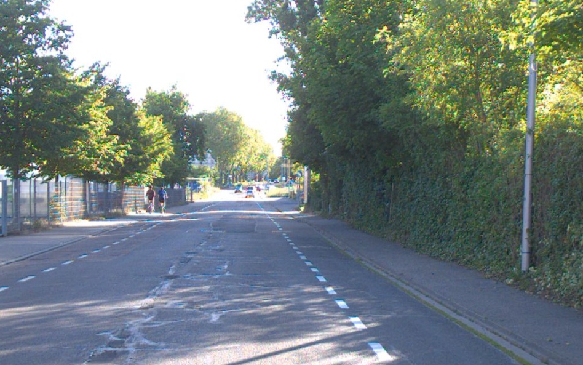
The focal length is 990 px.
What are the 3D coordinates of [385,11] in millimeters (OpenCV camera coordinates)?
(2659, -4602, 28137)

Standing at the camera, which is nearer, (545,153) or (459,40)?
(545,153)

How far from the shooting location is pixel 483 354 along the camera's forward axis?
9.54 m

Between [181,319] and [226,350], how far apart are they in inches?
91.6

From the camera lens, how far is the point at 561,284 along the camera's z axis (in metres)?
14.2

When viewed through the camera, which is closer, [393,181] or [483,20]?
[483,20]

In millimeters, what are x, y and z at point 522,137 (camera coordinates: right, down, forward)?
(4233, -782, 18303)

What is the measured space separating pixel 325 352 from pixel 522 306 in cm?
455

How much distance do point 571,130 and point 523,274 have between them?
2.50 metres

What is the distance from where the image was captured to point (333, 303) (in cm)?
1328

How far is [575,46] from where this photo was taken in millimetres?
11728

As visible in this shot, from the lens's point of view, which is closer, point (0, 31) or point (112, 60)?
point (0, 31)

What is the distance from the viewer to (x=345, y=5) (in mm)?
29540

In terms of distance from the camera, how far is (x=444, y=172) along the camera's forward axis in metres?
24.5

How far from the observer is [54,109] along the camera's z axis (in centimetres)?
3485

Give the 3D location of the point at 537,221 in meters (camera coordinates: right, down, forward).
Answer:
(3.91, 0.60, 15.82)

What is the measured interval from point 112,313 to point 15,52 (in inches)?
941

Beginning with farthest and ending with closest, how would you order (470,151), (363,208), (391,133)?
1. (363,208)
2. (391,133)
3. (470,151)

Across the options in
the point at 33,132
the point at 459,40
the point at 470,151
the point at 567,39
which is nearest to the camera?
the point at 567,39

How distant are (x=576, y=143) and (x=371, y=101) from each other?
14.3m

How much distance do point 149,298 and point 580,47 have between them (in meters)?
6.57

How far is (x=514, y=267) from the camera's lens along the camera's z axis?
54.1 ft

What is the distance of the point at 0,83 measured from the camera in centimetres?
3355
